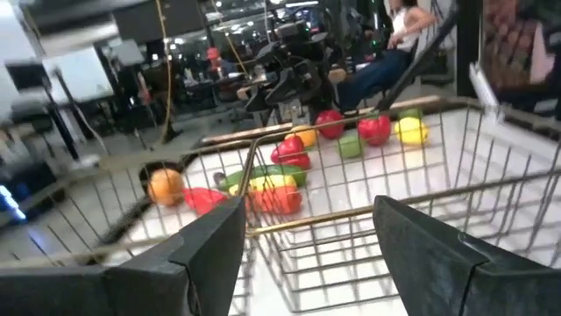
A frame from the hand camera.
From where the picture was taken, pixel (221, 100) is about 4.44 m away.
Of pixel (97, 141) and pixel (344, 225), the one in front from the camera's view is pixel (344, 225).
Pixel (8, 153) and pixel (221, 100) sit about 2.63 m from each other.
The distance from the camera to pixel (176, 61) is 4.13 m.
